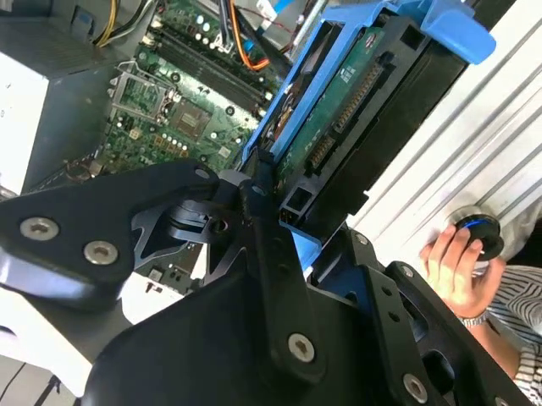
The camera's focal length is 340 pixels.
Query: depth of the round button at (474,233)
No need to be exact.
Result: 44 centimeters.
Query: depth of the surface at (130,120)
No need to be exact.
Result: 43 centimeters.
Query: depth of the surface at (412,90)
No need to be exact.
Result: 10 centimeters.
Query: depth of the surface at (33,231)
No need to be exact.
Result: 7 centimeters.
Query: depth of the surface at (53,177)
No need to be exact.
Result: 38 centimeters.
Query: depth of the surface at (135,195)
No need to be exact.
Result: 9 centimeters.
